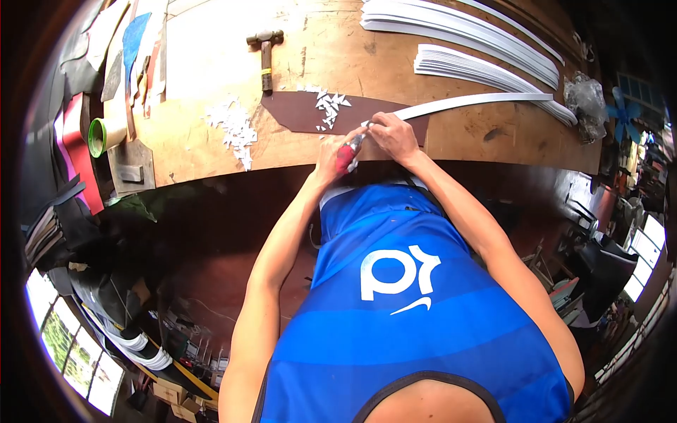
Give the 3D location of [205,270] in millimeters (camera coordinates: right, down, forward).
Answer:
(-1305, 521, 1585)

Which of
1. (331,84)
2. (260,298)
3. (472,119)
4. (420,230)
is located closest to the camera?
(260,298)

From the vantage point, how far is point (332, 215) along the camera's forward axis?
1.642ft

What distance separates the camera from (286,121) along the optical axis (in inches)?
18.43

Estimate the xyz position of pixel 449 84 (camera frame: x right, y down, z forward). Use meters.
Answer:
(0.255, -0.329, 0.447)

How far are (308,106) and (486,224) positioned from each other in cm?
44.1

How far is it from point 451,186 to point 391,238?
16.0 centimetres

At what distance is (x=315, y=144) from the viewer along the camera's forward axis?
0.50 metres

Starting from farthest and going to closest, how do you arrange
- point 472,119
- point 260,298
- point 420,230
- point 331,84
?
point 472,119 → point 331,84 → point 420,230 → point 260,298

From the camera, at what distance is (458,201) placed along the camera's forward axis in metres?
0.35

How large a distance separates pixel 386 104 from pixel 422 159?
0.568ft

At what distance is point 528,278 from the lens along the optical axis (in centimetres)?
20.9

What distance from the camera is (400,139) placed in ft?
1.36

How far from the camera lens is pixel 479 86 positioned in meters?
0.45

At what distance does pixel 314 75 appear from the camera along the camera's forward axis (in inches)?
16.79

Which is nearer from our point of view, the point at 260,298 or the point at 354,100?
the point at 260,298

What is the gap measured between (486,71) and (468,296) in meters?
0.59

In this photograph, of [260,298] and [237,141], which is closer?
[260,298]

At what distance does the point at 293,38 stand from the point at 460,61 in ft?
1.39

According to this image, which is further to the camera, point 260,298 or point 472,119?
point 472,119

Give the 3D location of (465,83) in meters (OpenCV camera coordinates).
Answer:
(0.306, -0.344, 0.444)

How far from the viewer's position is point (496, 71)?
0.42 metres

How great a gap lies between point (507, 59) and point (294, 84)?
0.62 metres
